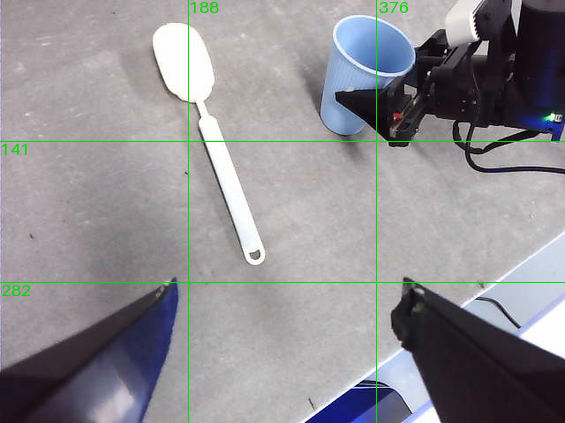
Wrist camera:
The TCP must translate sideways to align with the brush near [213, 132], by seventy-eight millimetres to the left.
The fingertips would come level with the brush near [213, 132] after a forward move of three hundred one millimetres.
